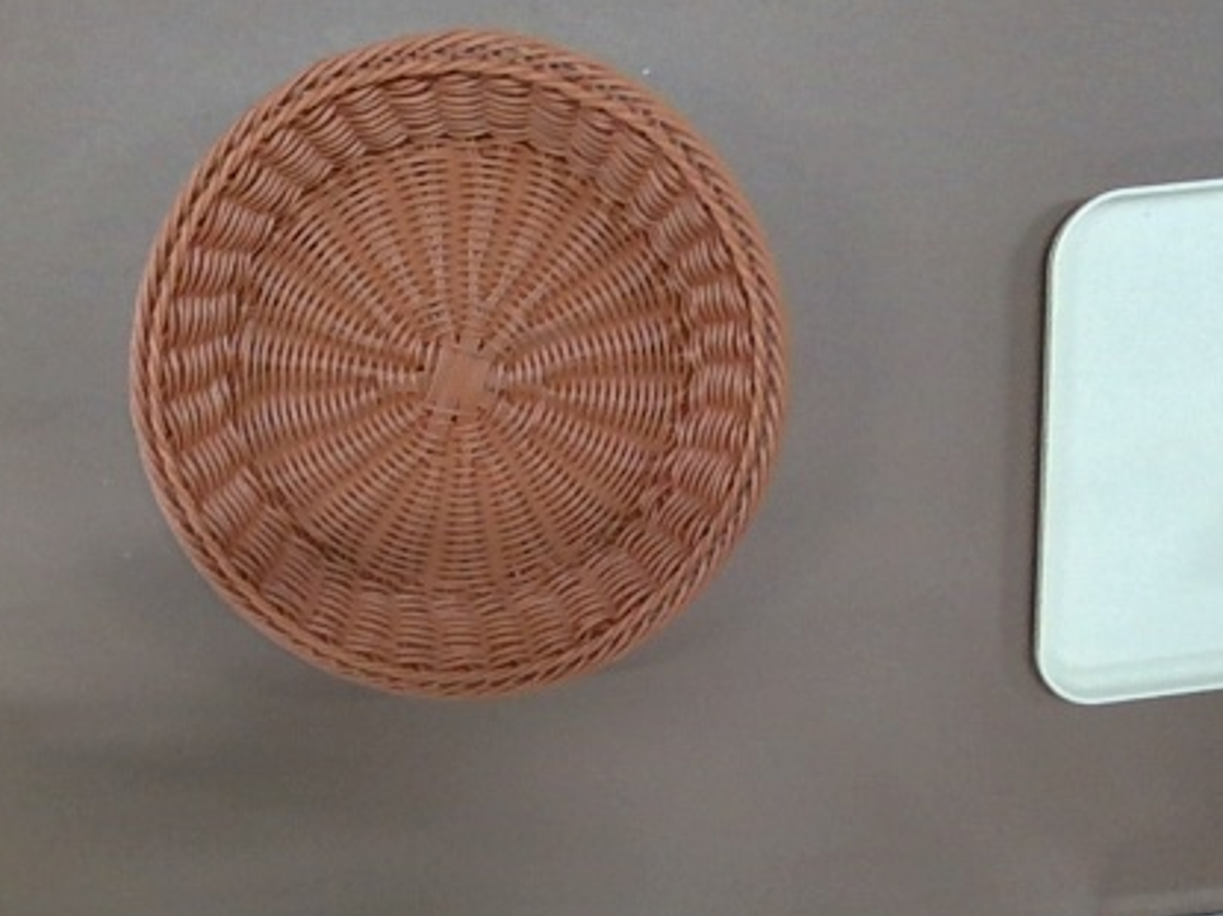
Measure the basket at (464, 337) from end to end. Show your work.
True span ≈ 29.1 cm
Edge pixels: (459, 33), (459, 693)
Apparent span = 693 - 33 = 660 px
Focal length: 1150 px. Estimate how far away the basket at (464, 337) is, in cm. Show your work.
Depth = focal length · true span / apparent span = 1150 · 29.1 / 660 = 50.7 cm
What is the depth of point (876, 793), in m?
0.636
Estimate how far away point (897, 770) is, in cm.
63.2
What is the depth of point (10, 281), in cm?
54.0
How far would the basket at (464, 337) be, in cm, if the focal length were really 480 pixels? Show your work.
Depth = focal length · true span / apparent span = 480 · 29.1 / 660 = 21.2 cm
